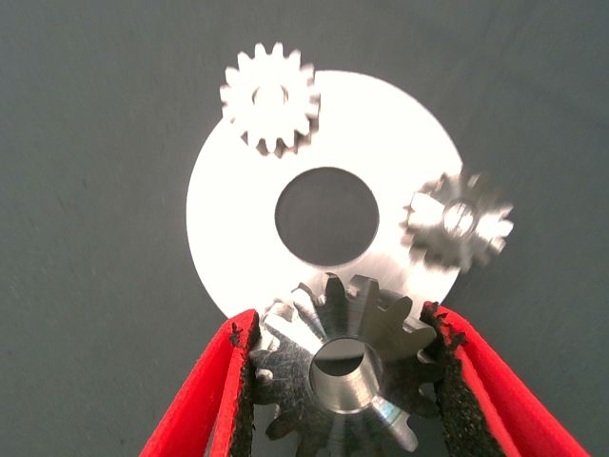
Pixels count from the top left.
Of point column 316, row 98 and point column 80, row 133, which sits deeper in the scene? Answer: Point column 80, row 133.
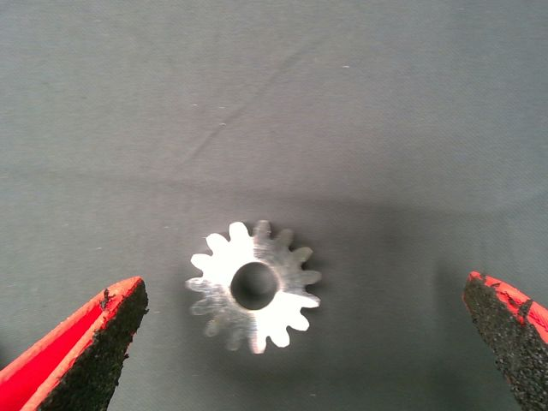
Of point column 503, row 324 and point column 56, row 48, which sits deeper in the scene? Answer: Point column 56, row 48.
